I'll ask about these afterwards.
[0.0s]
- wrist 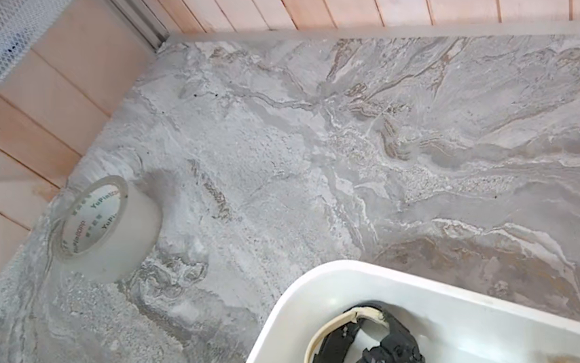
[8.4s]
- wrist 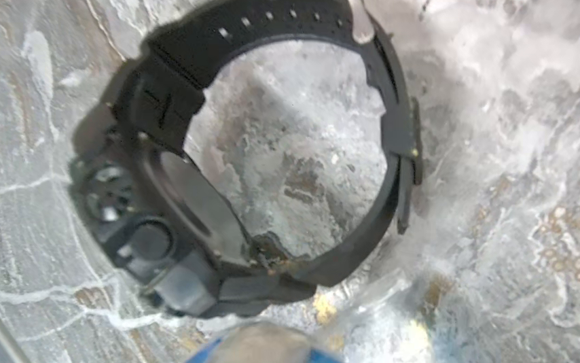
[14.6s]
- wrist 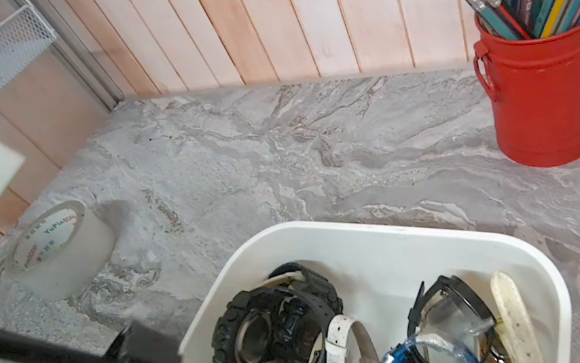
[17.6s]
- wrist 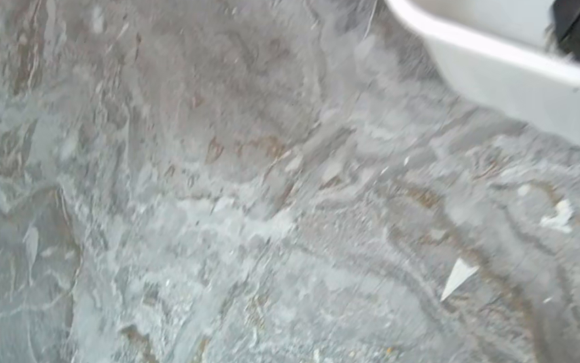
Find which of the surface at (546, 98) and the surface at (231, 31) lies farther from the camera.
the surface at (231, 31)

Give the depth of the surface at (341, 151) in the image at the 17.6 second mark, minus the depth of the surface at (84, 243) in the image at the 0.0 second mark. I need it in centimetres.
-29.9 centimeters

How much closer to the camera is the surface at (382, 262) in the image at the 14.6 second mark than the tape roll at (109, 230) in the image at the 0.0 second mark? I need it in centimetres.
17.2 centimeters

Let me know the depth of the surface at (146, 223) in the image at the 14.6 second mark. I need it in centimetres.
59.3 centimeters

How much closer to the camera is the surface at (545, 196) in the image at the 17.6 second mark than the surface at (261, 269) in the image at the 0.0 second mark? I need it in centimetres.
24.9 centimeters

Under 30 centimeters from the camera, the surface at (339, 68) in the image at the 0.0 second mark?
no

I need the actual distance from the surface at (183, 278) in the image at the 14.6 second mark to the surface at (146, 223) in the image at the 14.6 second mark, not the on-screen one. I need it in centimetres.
12.3 centimeters

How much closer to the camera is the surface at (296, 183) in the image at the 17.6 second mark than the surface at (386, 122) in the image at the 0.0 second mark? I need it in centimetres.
18.8 centimeters

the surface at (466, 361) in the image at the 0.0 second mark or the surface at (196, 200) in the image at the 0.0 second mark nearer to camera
the surface at (466, 361) in the image at the 0.0 second mark

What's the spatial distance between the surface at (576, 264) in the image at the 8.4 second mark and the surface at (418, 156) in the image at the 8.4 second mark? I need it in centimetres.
4.6 centimeters

